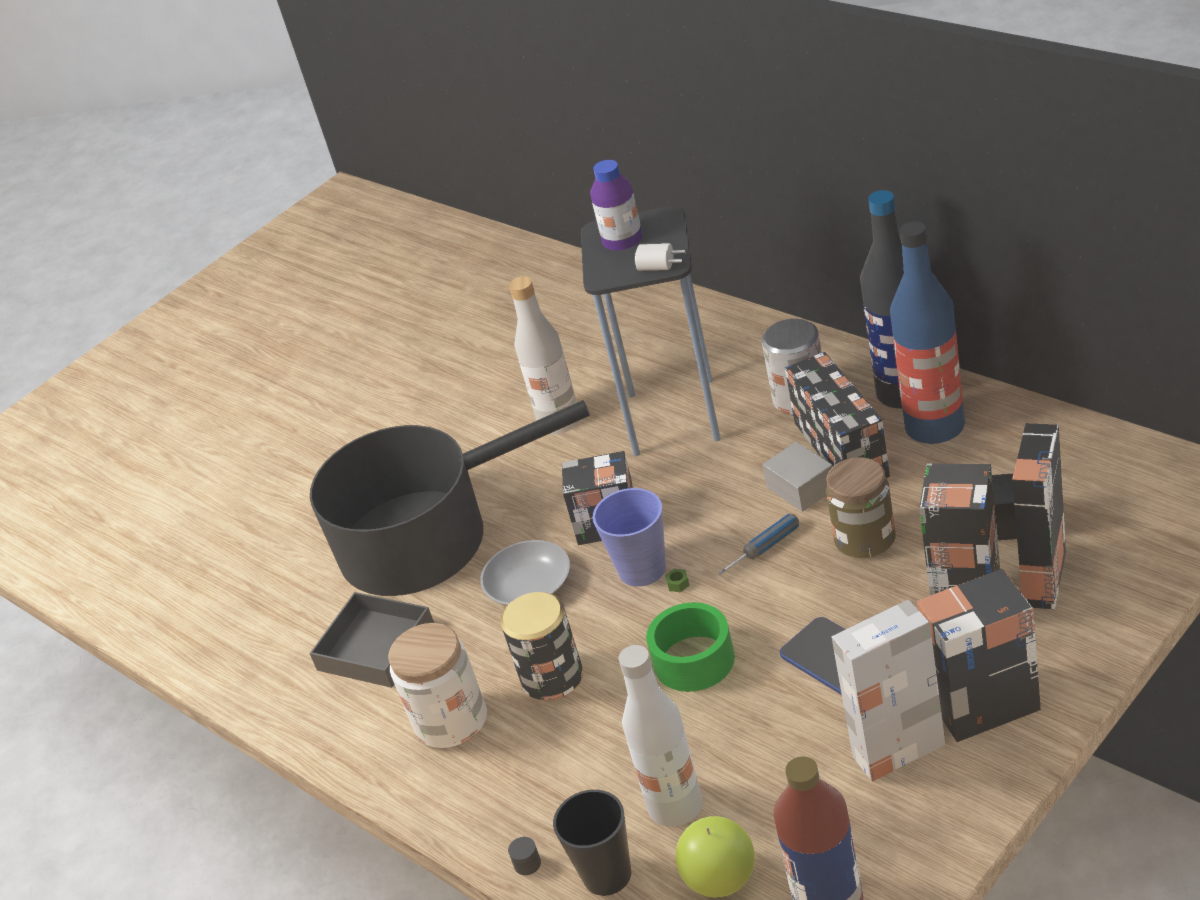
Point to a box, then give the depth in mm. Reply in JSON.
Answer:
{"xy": [983, 654], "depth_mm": 1839}

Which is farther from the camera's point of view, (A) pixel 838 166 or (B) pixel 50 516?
(B) pixel 50 516

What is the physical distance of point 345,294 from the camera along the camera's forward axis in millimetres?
2825

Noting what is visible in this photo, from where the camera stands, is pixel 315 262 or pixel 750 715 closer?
pixel 750 715

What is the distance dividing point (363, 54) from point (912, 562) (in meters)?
1.293

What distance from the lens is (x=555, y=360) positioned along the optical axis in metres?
2.379

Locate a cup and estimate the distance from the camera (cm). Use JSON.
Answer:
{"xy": [591, 828], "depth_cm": 186.4}

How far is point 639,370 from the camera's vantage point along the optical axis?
8.265 ft

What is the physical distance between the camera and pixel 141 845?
116.43 inches

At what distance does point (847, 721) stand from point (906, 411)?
0.526 metres

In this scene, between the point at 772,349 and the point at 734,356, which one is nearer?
the point at 772,349

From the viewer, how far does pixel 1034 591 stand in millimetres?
2013

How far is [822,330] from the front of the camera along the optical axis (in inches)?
98.55

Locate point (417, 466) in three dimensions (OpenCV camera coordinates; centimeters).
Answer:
(-24.0, 2.2, 237.9)

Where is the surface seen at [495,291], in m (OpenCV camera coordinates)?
(-0.159, -0.241, 2.745)

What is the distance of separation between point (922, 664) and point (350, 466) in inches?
33.83

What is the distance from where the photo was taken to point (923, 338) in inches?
85.49

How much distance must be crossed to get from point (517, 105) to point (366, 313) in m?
0.395

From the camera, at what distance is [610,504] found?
7.162 ft
